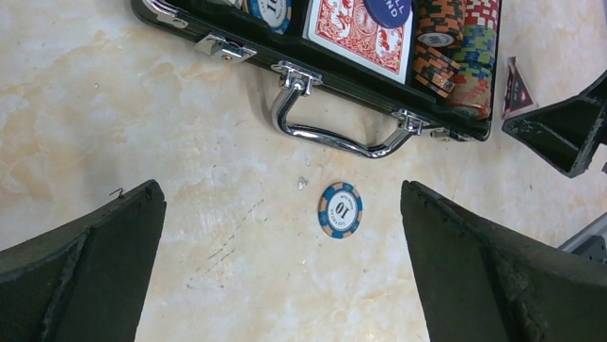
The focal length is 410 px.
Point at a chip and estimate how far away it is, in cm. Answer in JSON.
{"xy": [340, 202], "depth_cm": 29.2}
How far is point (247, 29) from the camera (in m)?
0.214
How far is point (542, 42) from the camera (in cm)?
48.2
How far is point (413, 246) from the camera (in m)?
0.135
